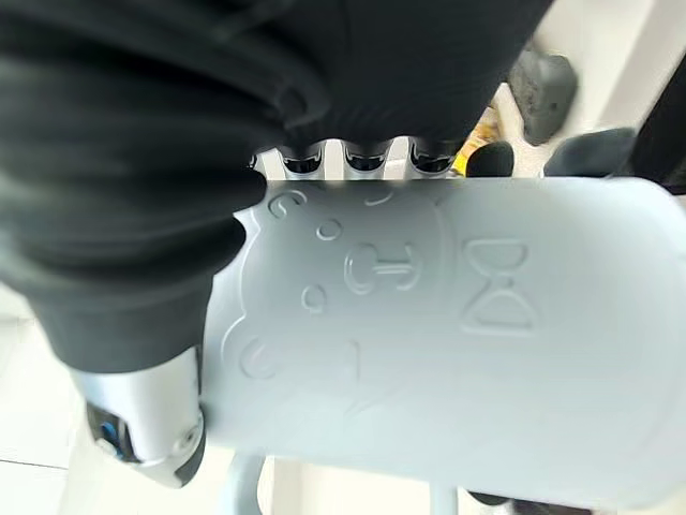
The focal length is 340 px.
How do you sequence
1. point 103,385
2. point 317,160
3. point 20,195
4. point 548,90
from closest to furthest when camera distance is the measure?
point 20,195 → point 103,385 → point 317,160 → point 548,90

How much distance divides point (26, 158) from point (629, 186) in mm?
115

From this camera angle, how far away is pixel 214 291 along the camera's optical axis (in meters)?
0.089

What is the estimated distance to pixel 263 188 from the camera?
0.067m

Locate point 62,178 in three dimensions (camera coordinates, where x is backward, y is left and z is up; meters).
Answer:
(-0.043, 0.034, 0.012)

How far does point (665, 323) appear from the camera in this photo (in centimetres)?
6.7

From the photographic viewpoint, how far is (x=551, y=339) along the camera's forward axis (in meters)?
0.071

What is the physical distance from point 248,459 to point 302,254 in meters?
0.066

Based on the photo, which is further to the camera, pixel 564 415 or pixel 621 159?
pixel 621 159

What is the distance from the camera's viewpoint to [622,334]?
0.225ft

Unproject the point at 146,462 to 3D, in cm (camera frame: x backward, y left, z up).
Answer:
(-7.7, 4.2, -4.3)

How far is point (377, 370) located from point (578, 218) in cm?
5.7

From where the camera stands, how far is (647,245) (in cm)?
7.2

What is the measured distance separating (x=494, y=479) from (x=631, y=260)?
0.056m

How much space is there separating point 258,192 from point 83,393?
54mm

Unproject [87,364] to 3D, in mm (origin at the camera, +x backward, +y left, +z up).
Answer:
(-62, 44, -16)

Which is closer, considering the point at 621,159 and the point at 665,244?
the point at 665,244

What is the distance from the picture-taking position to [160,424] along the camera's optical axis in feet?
0.243

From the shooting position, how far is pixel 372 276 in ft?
0.270

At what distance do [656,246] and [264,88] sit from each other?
0.085m

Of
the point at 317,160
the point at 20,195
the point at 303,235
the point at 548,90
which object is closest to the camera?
the point at 20,195

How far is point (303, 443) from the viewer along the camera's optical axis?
0.083 metres

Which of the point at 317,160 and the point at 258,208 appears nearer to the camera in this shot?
the point at 258,208
